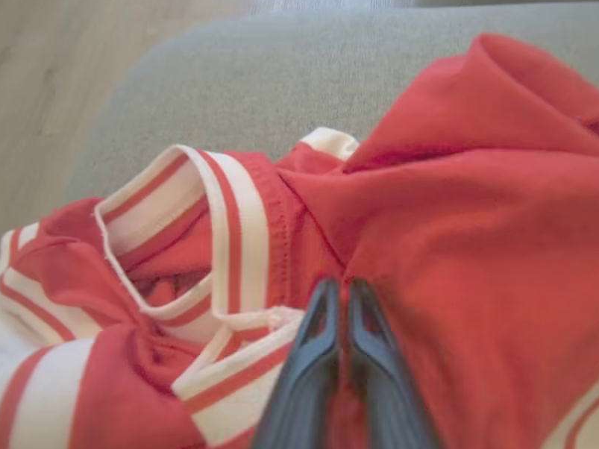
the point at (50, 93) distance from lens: 860 mm
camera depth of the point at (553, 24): 187 mm
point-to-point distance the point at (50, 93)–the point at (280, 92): 865 mm
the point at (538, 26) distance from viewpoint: 189 mm
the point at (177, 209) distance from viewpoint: 134 mm
